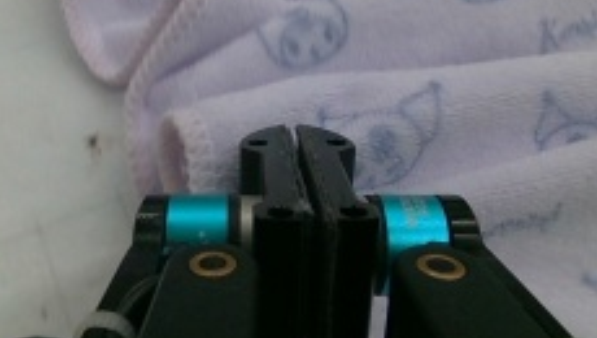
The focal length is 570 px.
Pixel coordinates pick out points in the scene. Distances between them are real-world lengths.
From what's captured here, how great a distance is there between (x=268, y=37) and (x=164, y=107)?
0.033 meters

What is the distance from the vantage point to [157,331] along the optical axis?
0.059 metres

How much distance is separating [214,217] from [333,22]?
0.085 meters

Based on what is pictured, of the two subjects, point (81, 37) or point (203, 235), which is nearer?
point (203, 235)

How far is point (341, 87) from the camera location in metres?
0.134

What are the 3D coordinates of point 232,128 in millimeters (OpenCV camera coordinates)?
(-14, -8, 113)

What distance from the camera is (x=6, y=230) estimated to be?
12.3cm

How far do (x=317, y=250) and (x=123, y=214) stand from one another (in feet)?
0.206

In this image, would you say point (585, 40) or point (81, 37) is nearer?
point (81, 37)

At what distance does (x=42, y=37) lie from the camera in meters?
0.155

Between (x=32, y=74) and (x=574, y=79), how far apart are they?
5.72 inches

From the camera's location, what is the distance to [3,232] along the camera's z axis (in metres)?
0.123

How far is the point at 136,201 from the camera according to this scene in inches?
5.00

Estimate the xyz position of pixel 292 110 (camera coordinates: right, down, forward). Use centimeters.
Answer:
(-0.2, -1.3, 12.4)

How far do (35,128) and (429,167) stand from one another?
98 mm

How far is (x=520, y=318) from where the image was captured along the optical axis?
2.59 inches

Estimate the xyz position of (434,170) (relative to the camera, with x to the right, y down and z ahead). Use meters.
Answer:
(0.031, 0.000, 0.133)

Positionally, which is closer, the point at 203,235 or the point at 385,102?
the point at 203,235

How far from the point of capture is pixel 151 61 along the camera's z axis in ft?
0.414

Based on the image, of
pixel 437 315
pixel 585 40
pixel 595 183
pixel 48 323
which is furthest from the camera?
pixel 585 40

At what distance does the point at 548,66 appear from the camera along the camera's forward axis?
155 millimetres

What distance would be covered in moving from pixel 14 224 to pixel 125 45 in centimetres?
5.7

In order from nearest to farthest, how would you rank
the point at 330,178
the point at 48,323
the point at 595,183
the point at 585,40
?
the point at 330,178 → the point at 48,323 → the point at 595,183 → the point at 585,40
